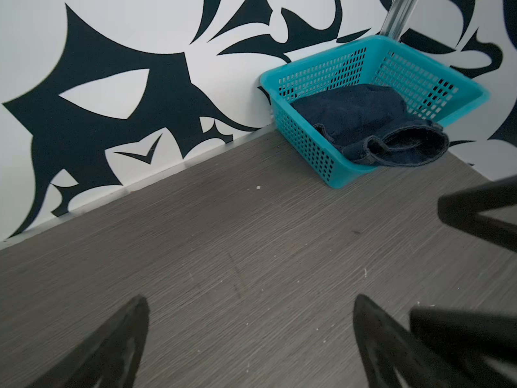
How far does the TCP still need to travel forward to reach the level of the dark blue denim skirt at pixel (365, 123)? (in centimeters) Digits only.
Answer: 36.1
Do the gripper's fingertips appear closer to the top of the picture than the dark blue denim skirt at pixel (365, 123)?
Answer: no
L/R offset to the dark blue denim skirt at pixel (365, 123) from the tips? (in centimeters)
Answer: 23.3 to the right
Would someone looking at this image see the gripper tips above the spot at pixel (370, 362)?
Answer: yes
